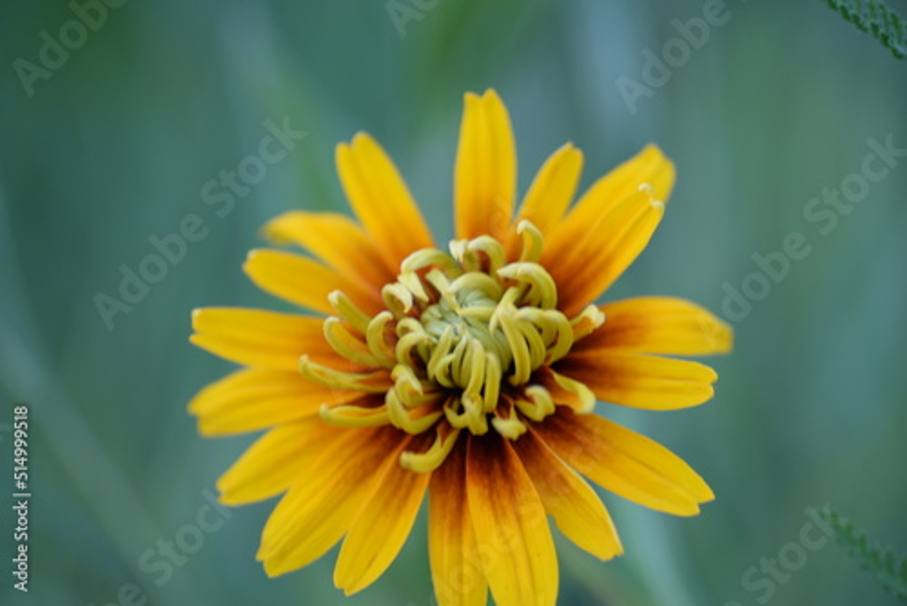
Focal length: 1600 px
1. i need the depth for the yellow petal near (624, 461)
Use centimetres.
The camera is 20.3 centimetres from the yellow petal near (624, 461).
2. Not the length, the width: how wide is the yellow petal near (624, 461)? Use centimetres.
About 0.8 centimetres across.
